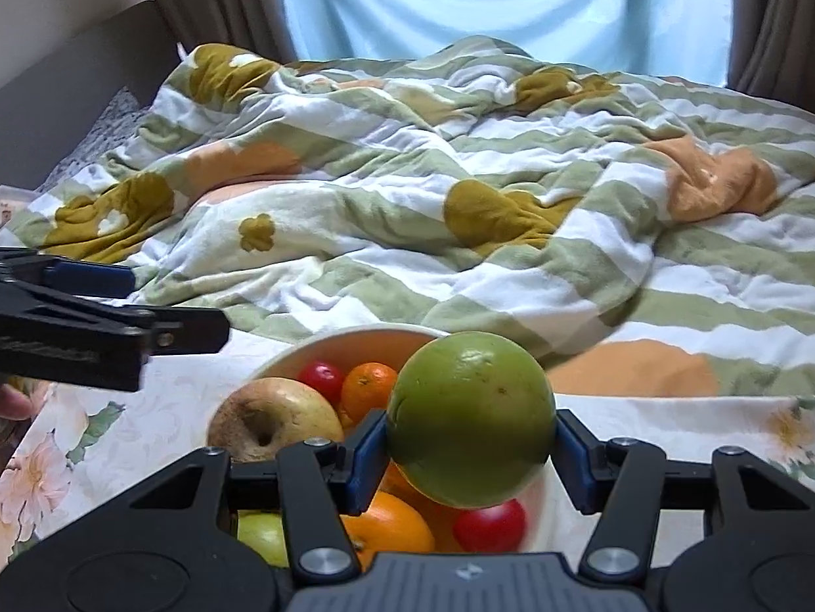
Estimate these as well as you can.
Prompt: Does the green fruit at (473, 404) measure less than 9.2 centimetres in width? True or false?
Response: True

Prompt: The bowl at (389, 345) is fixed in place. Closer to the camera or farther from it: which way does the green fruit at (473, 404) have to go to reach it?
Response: Farther

